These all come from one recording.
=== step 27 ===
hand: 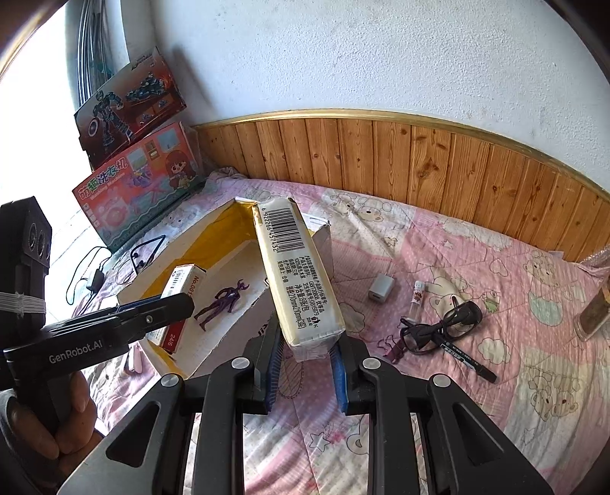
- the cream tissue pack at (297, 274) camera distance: 9.8 centimeters
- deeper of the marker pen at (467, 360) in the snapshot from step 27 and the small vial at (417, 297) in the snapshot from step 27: the small vial
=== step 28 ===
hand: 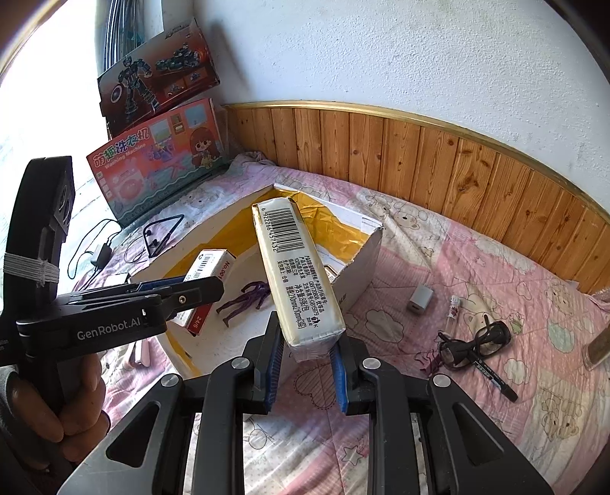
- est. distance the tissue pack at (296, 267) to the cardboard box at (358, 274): 21.4 centimeters
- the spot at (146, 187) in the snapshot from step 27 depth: 68.6 centimeters
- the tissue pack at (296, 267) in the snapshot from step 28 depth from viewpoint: 9.9 centimeters
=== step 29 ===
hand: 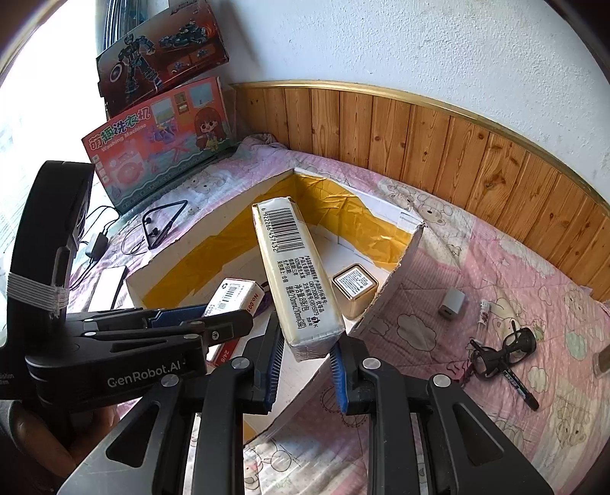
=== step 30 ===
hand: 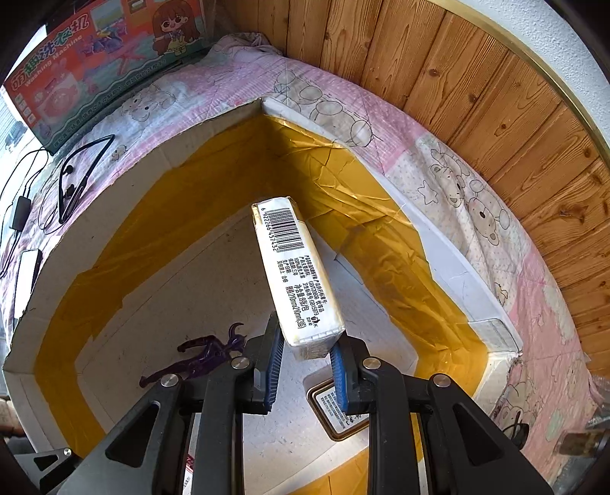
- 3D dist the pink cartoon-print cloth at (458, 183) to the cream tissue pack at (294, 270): 30.0 centimeters
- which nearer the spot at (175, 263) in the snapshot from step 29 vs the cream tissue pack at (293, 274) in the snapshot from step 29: the cream tissue pack at (293, 274) in the snapshot from step 29
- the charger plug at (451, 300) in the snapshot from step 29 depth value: 29.4 centimeters
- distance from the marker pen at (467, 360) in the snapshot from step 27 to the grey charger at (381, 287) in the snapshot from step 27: 18.4 centimeters
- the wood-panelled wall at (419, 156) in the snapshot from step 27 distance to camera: 45.0 centimeters
